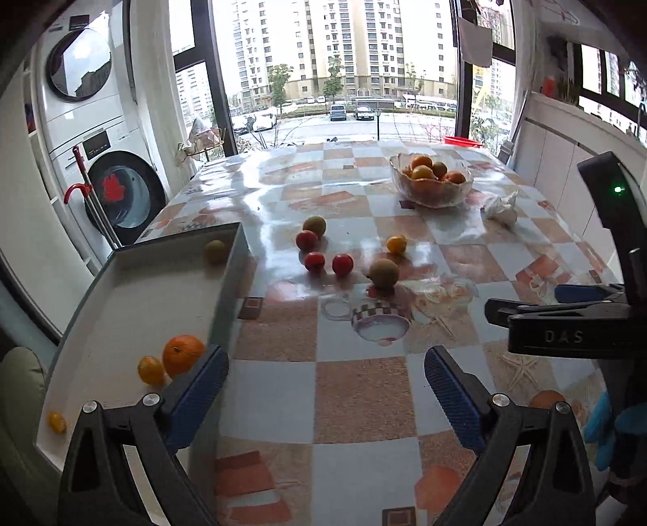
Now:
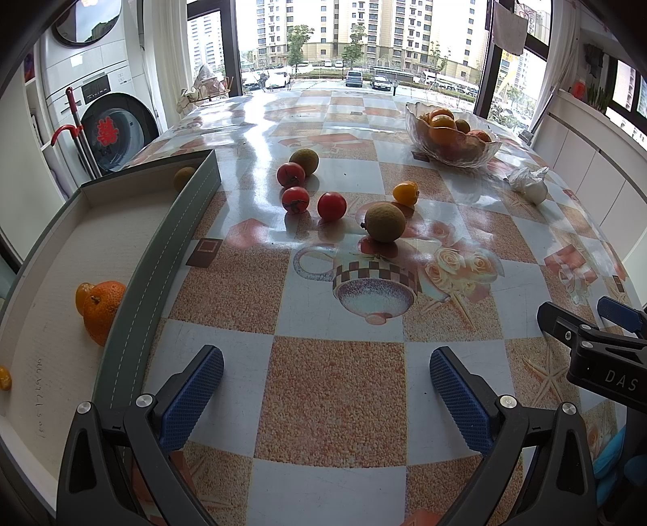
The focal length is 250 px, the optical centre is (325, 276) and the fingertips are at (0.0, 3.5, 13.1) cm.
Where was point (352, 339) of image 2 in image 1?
[369, 358]
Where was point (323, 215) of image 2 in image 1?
[337, 272]
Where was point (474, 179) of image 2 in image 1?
[453, 216]
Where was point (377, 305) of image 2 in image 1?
[384, 333]
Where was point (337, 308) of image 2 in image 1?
[356, 338]
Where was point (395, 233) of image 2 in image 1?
[392, 281]
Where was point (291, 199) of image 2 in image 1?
[312, 262]
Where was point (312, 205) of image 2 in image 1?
[327, 264]
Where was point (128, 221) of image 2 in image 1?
[170, 283]
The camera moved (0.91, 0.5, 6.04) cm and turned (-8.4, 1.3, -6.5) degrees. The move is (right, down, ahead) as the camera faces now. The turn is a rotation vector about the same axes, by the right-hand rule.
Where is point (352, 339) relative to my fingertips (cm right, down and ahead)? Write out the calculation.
In image 1: (369, 358)
Lens distortion: too large to triangulate
Depth by eye ≈ 12.1 cm
Right of the camera = (x - centre x) * depth / focal length = (352 - 325) * 12.1 / 250 = 1.3 cm
Down from the camera = (y - centre y) * depth / focal length = (339 - 276) * 12.1 / 250 = 3.0 cm
Offset = (right, down, depth) - fingertips = (1.3, 3.0, 12.1) - (0.0, 3.5, 13.1) = (1.3, -0.5, -1.0) cm
Between the fingers? yes
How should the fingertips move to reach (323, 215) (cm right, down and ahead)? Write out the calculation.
In image 1: (337, 272)
Lens distortion: small
Corrected for the turn = (337, 272) rotated by (8.4, -1.3, 6.5) degrees = (334, 236)
Shift in y = 236 - 215 = 21 px
Pixels from centre = 236 - 276 = -40 px
Depth = (focal length * move down - pixels from centre * move ahead) / shift = (250 * 0.5 - (-40) * 6.04) / 21 = (125 - (-241.6)) / 21 = 366.6 / 21 = 17.5 cm
Right of the camera = (x - centre x) * depth / focal length = (323 - 325) * 17.5 / 250 = -0.1 cm
Down from the camera = (y - centre y) * depth / focal length = (215 - 276) * 17.5 / 250 = -4.3 cm
Offset = (right, down, depth) - fingertips = (-0.1, -4.3, 17.5) - (0.0, 3.5, 13.1) = (-0.1, -7.8, 4.4) cm
Between the fingers? no
